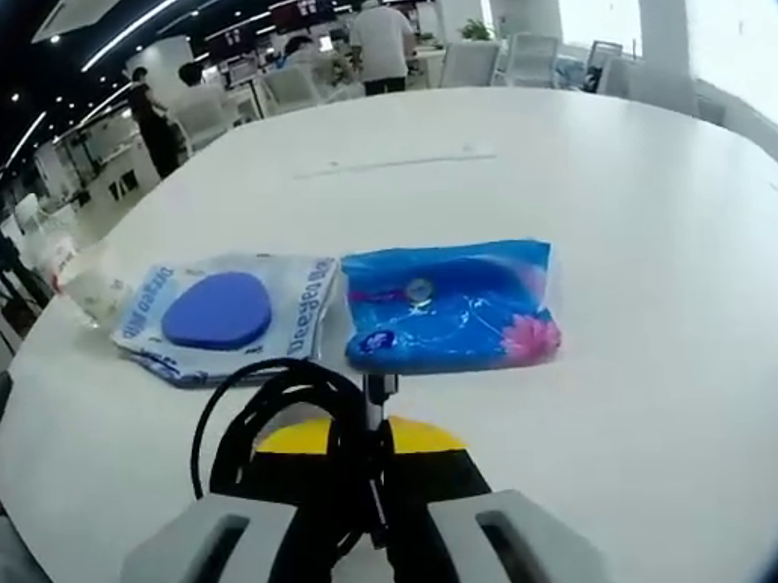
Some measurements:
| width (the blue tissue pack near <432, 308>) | 74 mm. |
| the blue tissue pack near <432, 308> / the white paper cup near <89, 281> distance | 299 mm. |
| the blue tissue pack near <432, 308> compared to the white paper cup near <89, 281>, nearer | The blue tissue pack. |
